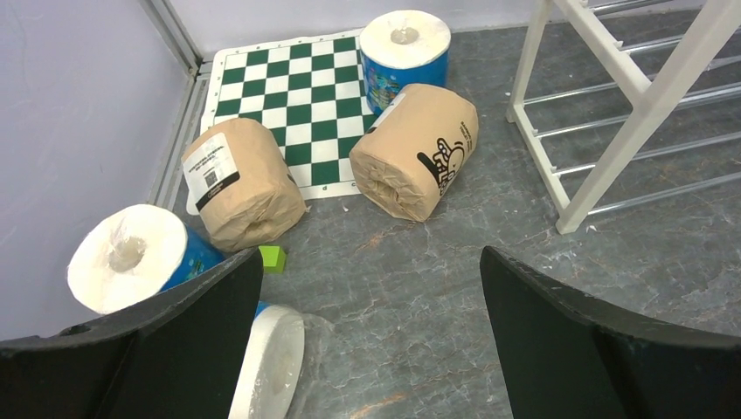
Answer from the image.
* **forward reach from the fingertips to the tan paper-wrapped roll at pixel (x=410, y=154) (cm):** 20.1
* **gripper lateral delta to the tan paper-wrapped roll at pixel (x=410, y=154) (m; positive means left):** -0.036
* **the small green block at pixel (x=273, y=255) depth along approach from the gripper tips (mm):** 148
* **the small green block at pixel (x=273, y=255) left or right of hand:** left
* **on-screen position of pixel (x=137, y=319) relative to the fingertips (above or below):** below
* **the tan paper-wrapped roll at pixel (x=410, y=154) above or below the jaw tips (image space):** above
